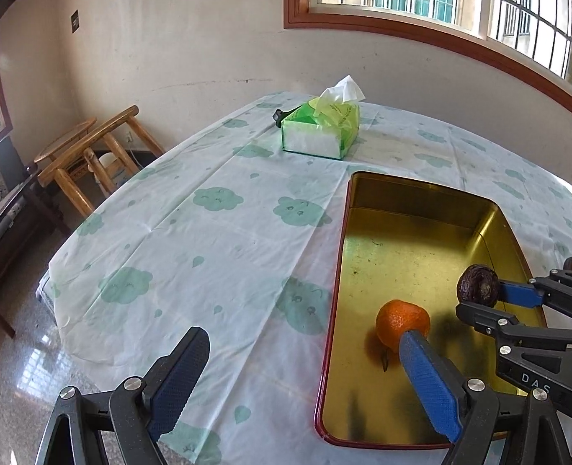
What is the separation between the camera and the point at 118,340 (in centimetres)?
17.4

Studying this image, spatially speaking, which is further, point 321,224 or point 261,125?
point 261,125

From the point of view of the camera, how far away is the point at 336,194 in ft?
0.979

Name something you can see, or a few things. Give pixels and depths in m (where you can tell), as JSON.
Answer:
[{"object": "speckled polished floor", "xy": [30, 368]}, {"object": "light wooden chair", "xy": [89, 154]}, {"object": "table", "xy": [202, 242], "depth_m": 0.251}]

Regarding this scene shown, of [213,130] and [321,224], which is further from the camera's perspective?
[213,130]

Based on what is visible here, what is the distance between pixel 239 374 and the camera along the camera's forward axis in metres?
0.158

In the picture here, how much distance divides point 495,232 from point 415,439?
0.731 ft

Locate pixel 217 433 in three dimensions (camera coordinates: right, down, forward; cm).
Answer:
(-4.9, 13.0, 12.7)

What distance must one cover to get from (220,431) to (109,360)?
113 millimetres

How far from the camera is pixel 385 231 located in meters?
0.250

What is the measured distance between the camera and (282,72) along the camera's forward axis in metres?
0.933

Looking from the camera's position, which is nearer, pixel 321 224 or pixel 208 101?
pixel 321 224

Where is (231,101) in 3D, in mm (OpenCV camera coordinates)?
(-266, -633, 1112)

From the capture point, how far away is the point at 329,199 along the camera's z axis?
29.2cm

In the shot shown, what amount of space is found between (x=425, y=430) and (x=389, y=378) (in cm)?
4.9

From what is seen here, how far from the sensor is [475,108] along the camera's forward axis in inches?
26.59

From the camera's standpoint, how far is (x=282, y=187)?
31.3cm

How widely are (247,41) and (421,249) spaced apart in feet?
3.654
